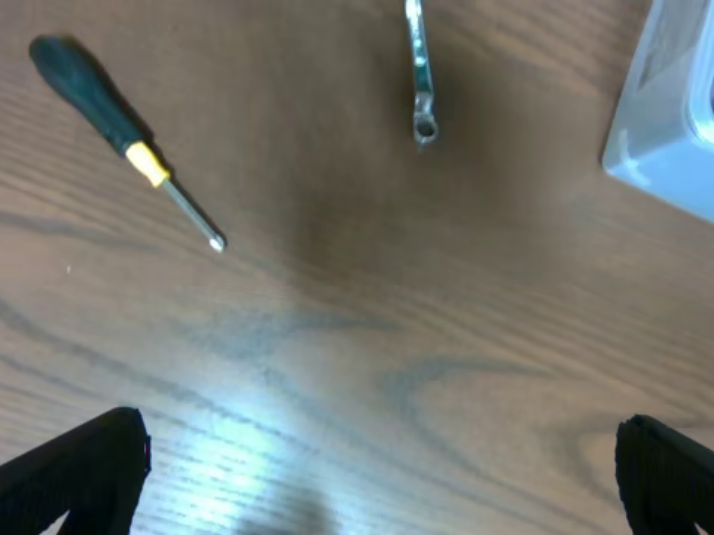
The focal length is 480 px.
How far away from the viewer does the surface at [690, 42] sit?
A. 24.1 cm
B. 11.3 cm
A.
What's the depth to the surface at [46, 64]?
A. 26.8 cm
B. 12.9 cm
A.
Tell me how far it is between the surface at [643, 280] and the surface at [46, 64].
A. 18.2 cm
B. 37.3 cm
B.
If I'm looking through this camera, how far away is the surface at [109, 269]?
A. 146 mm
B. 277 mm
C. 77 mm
B.
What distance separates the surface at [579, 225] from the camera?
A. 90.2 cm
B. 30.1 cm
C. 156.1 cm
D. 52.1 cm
B.
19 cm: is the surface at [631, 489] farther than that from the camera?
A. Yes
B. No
B.
